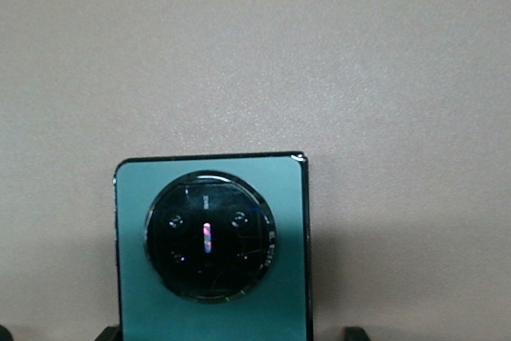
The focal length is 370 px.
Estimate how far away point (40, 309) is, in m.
0.15
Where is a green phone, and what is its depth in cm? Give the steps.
Position in the image: (214, 288)
Edge pixels: (120, 291), (309, 286)
Size in pixels = √((309 − 120)² + (291 − 286)²) = 189 px
Physical size ≈ 6.8 cm
Depth = focal length × physical size / size in pixels = 370 × 6.8 / 189 = 13.3 cm
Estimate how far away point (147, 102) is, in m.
0.14
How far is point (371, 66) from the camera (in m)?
0.14
